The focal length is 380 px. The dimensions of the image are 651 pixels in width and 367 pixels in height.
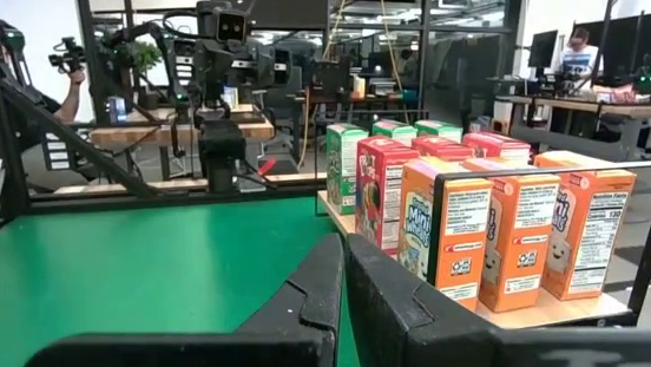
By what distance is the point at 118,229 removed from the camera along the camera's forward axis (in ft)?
1.968

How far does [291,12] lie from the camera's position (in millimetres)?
4484

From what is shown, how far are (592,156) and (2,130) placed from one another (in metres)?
3.549

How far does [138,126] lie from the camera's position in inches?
83.05

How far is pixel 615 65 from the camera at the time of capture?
341.1cm

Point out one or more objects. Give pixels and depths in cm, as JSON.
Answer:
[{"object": "red boxes", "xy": [381, 191], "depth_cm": 41.5}]

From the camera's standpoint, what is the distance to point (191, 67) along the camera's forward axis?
1.857ft

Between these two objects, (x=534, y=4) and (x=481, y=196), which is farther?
(x=534, y=4)

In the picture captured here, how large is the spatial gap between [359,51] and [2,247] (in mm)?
4711

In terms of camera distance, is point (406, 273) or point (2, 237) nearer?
point (406, 273)

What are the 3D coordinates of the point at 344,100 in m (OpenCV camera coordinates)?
(0.237, -1.022, 4.817)

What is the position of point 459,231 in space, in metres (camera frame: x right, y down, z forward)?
(0.101, 0.037, 0.295)

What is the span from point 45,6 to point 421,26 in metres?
3.993

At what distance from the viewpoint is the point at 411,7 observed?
4798 millimetres

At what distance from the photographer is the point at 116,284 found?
1.435 feet

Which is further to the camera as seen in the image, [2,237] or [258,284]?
[2,237]

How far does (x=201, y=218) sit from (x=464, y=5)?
5209 mm

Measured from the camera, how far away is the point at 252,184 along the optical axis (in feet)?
2.519
